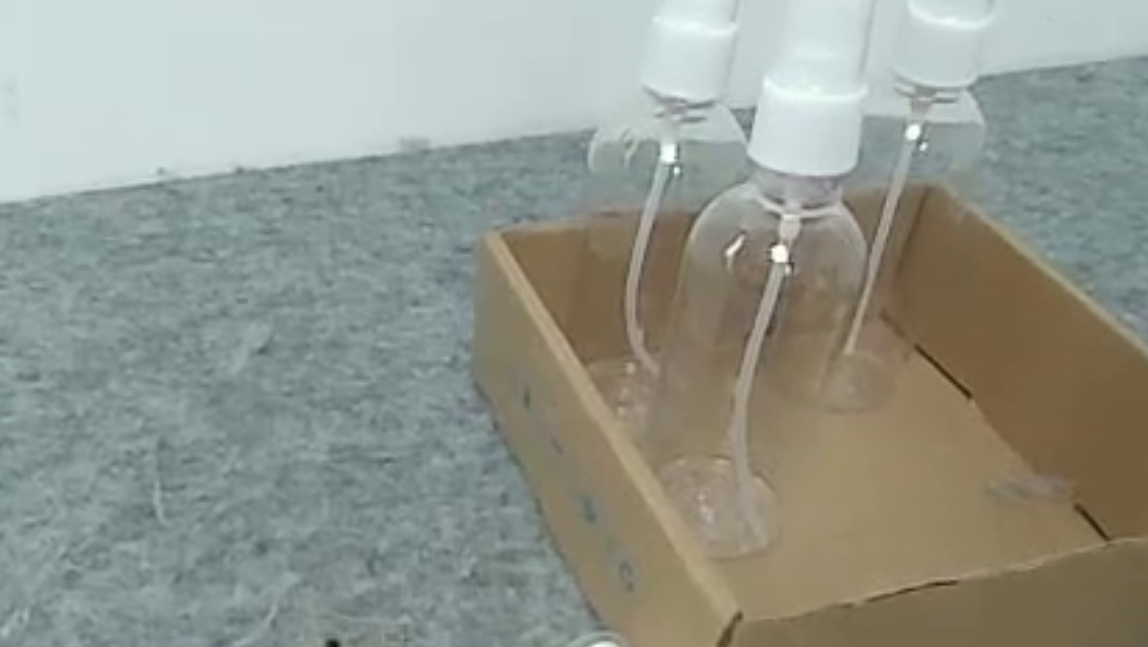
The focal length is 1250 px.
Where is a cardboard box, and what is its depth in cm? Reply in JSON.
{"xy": [923, 587], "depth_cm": 27.2}
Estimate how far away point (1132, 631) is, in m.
0.31
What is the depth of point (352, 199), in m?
0.51
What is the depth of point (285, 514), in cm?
36.0
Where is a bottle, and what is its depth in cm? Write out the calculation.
Location: (776, 252)
Edge pixels: (690, 231), (859, 288)
Size in the image = √((859 − 690)² + (288 − 231)²) = 178 px
Real size ≈ 4.3 cm
Depth = focal length × real size ÷ size in the image = 1250 × 4.3 ÷ 178 = 30.2 cm
